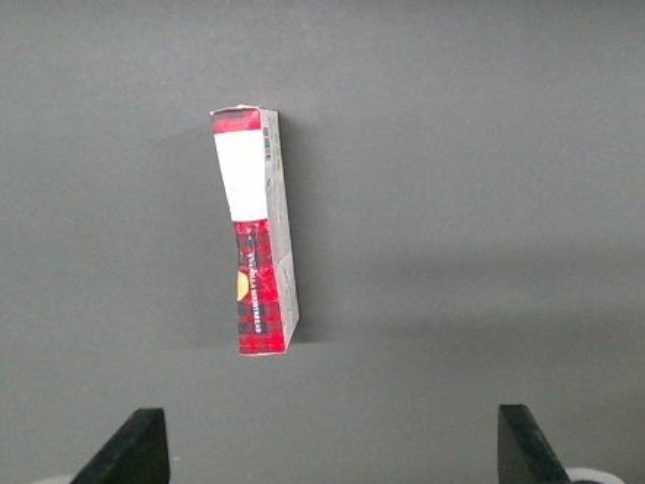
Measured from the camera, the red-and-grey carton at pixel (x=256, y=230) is 0.466 m away.
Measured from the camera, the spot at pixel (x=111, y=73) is 0.516 m away.
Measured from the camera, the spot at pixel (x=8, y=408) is 0.601 m away.
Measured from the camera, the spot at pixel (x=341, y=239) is 0.534 m away.
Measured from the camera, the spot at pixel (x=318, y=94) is 0.505 m away.
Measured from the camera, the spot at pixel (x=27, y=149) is 0.536 m away.
